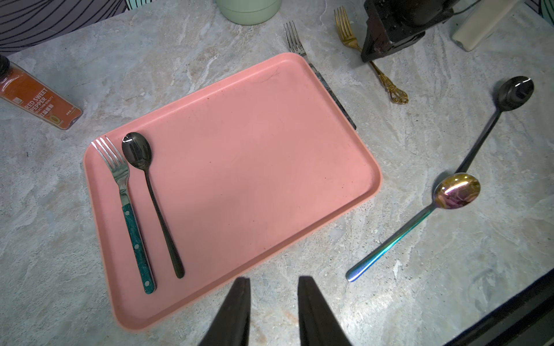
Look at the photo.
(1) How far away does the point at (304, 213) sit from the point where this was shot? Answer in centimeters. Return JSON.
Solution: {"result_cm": 26.8}
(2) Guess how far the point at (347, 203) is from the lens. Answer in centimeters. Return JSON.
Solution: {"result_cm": 27.1}
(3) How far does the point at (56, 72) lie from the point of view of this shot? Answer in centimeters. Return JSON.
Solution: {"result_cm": 36.1}
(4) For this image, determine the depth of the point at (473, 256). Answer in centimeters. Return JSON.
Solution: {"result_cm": 25.2}
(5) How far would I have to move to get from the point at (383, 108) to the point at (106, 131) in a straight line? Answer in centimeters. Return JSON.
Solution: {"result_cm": 45.9}
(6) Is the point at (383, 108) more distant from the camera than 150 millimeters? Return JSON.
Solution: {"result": true}
